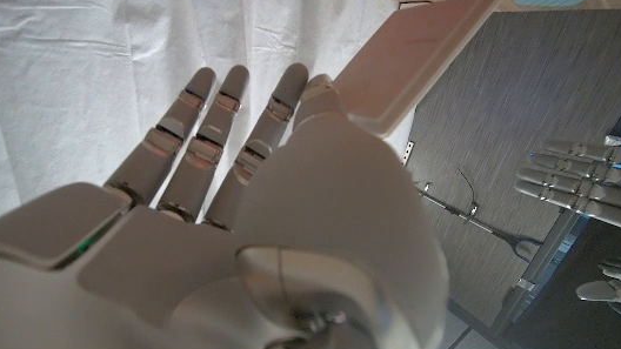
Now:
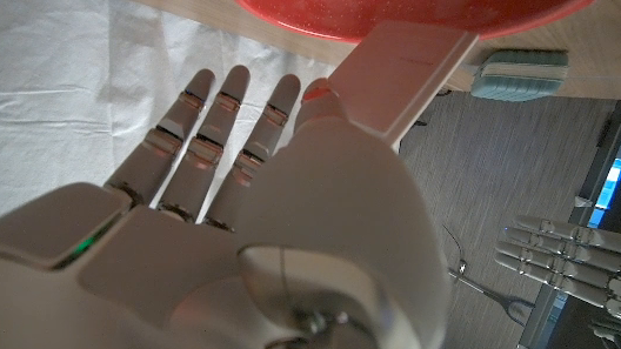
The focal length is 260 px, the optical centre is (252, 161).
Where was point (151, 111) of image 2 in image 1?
[168, 32]
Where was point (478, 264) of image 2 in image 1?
[490, 206]
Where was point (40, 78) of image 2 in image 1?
out of view
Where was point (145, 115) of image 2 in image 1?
[163, 38]
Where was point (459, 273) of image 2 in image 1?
[469, 215]
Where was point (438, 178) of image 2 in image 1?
[457, 121]
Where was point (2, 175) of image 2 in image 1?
[33, 95]
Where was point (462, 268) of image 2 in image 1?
[473, 210]
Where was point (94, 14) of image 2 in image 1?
out of view
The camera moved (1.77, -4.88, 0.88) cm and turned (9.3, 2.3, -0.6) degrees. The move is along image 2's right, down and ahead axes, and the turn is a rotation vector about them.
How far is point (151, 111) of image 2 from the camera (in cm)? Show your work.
Match in image 1: (168, 32)
Lens distortion: small, but non-square pixels can throw off triangulation
Depth by eye: about 45.6 cm
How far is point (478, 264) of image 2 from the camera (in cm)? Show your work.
Match in image 1: (490, 206)
Lens distortion: small, but non-square pixels can throw off triangulation
Depth by eye: about 159.0 cm
